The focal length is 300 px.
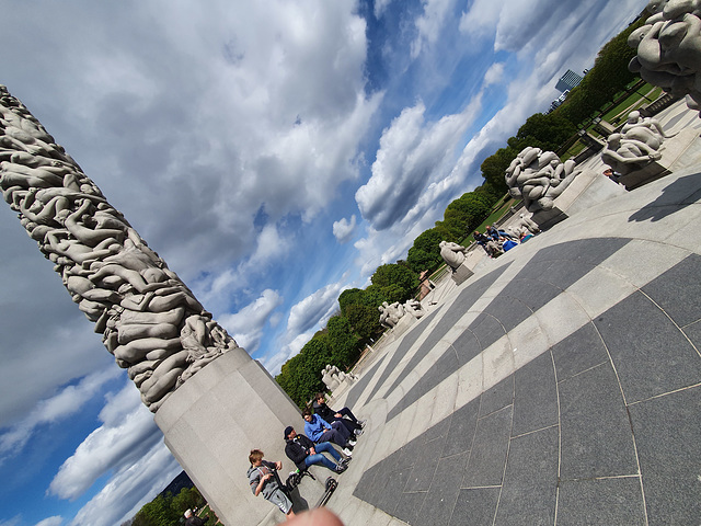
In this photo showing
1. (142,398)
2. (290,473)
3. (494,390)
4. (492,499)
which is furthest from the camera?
(142,398)

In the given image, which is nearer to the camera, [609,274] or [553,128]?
[609,274]

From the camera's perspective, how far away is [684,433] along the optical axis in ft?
6.79

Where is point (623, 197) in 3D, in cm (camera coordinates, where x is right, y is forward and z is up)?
(610, 663, 146)

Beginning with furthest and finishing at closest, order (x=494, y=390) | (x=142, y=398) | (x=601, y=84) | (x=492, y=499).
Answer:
(x=601, y=84) > (x=142, y=398) > (x=494, y=390) > (x=492, y=499)

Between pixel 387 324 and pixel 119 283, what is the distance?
17.1 m

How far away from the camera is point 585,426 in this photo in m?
2.58

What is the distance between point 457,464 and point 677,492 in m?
1.94

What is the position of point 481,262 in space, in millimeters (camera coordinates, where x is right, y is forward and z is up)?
(6919, 15688, 29)

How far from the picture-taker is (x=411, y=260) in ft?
204

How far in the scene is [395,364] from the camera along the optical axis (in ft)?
32.9

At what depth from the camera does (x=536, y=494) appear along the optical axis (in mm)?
2428

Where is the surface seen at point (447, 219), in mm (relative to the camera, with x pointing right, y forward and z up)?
(21333, 65312, 9521)

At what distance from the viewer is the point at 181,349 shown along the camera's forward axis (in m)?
6.83

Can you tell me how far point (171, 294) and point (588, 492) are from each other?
7809 millimetres

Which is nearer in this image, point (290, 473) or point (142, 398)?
point (290, 473)

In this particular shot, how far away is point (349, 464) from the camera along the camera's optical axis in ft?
19.6

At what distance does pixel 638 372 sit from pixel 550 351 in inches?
41.6

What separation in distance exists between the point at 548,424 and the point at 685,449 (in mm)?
980

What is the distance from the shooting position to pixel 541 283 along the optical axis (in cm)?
539

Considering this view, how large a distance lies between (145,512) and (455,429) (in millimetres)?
57818

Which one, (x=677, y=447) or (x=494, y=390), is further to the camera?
(x=494, y=390)

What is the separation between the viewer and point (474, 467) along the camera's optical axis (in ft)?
10.3
